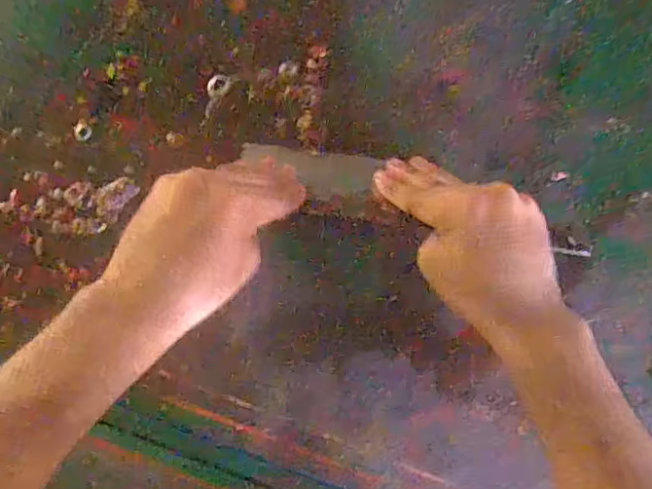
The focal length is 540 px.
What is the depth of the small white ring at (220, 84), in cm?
43.4
